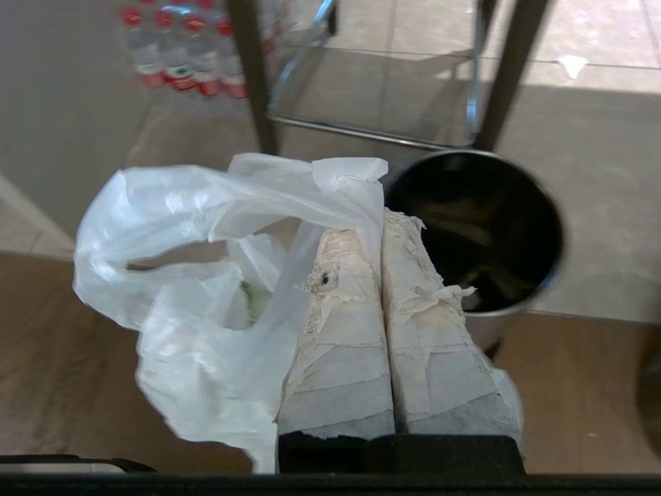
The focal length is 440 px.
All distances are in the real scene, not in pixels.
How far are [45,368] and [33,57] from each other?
47.5 cm

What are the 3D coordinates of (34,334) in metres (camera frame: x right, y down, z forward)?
(-0.490, 0.143, 0.735)

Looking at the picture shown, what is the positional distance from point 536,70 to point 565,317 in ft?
1.943

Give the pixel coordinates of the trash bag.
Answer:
(201,302)

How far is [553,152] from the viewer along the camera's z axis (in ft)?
2.880

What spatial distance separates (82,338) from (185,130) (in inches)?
18.20

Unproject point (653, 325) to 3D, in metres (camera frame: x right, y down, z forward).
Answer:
(0.522, 0.125, 0.705)

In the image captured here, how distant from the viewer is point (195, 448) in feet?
2.108

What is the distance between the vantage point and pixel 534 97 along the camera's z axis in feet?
3.115

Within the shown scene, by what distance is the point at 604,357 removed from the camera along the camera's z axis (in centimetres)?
68.6

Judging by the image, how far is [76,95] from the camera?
2.454 ft

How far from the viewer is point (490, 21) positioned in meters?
0.938

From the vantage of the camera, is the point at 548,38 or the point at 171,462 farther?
the point at 548,38

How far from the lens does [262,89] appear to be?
0.729 metres

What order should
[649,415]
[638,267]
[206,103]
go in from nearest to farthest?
[649,415]
[638,267]
[206,103]

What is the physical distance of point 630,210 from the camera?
2.648 ft

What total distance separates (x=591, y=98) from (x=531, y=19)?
0.545m

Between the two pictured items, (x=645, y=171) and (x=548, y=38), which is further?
(x=548, y=38)
